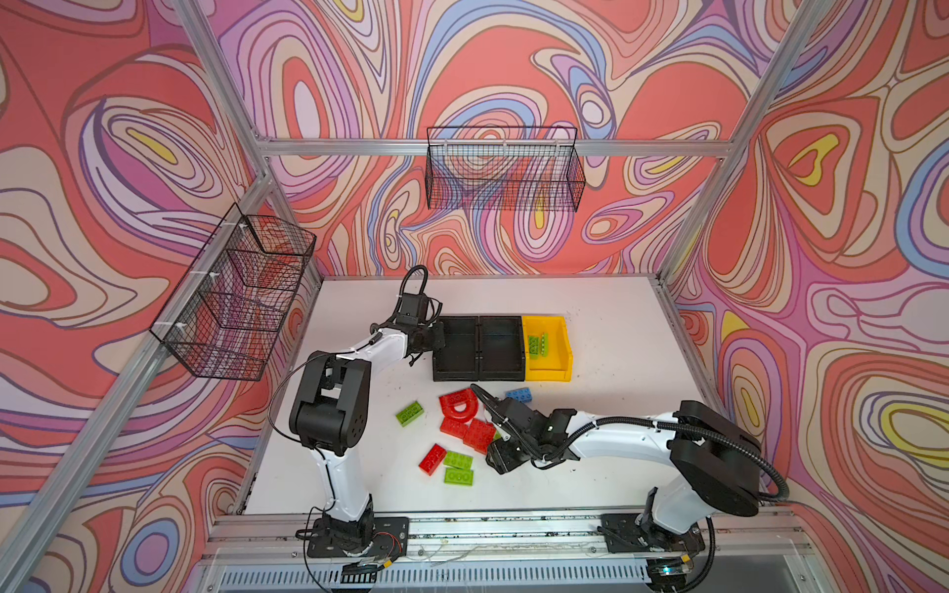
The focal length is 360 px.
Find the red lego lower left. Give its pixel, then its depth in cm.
(436, 453), 83.7 cm
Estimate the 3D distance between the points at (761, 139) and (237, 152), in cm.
125.8
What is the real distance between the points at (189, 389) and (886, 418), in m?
1.239
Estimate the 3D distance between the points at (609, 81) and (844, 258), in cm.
60.1
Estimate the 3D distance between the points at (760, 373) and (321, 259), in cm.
128.4
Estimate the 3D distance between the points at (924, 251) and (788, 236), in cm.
24.9
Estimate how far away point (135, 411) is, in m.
0.562
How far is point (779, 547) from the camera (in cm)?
74.4
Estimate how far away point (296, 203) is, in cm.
104.7
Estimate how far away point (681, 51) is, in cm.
79.5
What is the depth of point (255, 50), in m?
0.778
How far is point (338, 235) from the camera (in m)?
1.142
